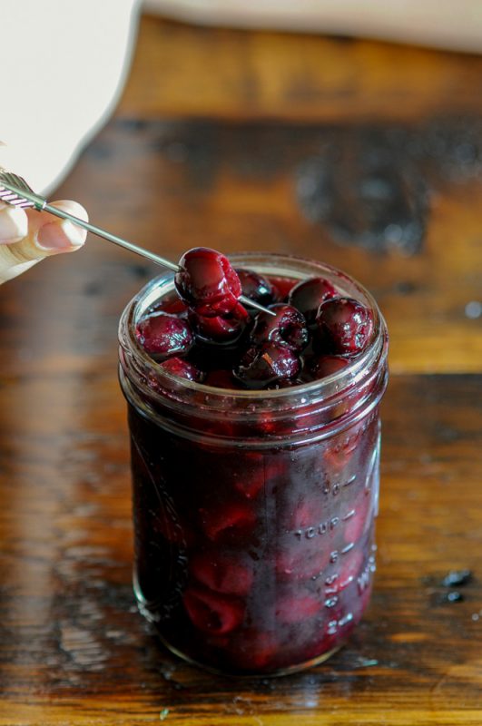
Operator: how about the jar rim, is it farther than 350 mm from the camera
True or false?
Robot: true
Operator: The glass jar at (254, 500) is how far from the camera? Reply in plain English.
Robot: About 471 mm.
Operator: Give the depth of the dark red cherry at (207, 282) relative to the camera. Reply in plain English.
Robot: 470 mm or so.
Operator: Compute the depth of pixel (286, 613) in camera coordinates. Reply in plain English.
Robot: Around 498 mm.
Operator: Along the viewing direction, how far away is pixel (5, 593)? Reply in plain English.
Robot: Close to 546 mm.
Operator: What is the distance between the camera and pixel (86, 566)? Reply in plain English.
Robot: Its depth is about 559 mm.
